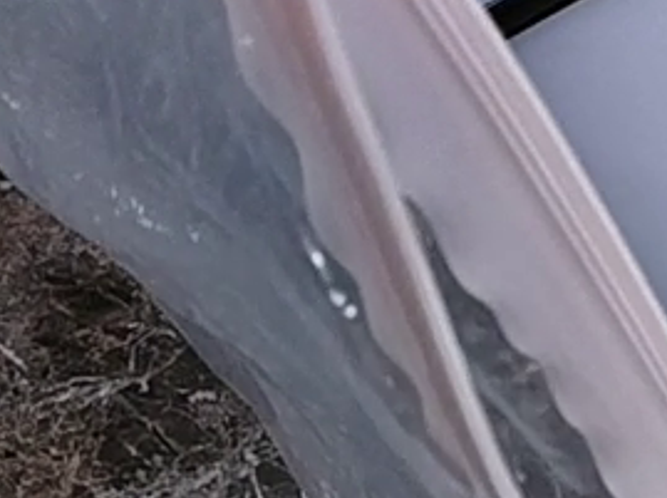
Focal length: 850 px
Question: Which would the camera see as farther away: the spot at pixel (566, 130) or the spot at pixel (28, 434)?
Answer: the spot at pixel (566, 130)

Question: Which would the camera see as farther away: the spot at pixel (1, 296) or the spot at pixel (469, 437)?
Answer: the spot at pixel (1, 296)

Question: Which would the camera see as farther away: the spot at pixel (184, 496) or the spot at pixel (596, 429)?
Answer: the spot at pixel (184, 496)

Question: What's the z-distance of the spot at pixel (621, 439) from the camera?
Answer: about 3.6 inches

